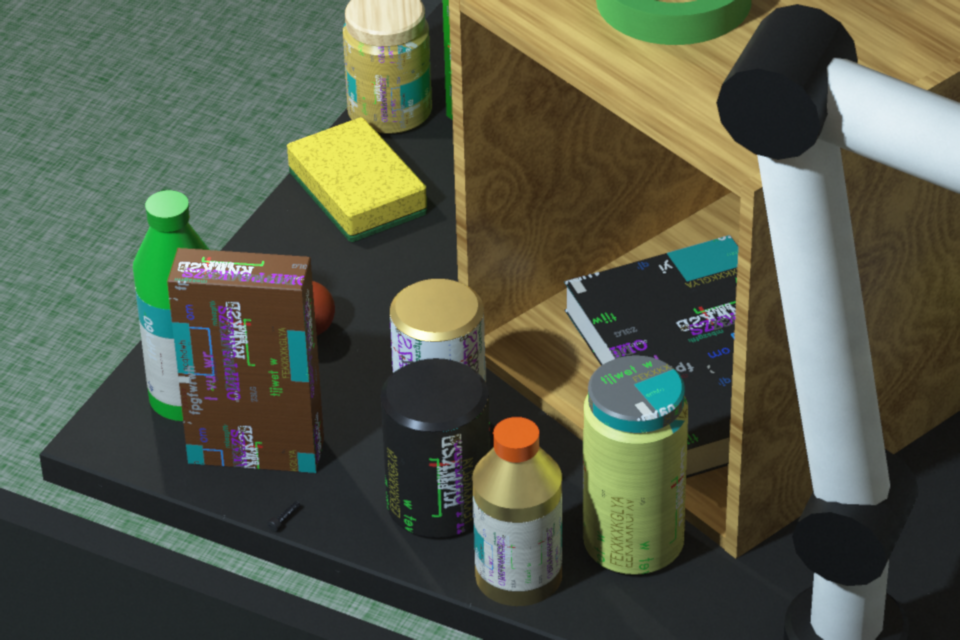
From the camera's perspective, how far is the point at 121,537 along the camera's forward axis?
163.2cm

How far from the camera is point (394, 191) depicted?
7.858 feet

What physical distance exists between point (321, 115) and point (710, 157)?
1.97m

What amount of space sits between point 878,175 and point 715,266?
31.8 centimetres

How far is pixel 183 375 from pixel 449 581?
0.24 m

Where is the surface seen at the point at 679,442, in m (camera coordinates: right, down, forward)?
(0.133, 0.082, 2.047)

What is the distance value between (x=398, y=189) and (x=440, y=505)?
0.36m

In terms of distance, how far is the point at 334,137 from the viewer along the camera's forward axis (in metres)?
2.45

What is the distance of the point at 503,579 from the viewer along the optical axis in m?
2.08

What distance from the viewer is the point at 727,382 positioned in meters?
2.20

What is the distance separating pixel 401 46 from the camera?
2440mm

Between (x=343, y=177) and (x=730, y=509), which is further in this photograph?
(x=343, y=177)

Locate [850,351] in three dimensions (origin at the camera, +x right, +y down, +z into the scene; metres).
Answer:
(0.225, 0.019, 1.862)

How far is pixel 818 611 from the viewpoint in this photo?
2.01 metres

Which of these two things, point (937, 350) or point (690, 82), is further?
point (937, 350)

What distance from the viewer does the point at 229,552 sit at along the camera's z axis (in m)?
3.29
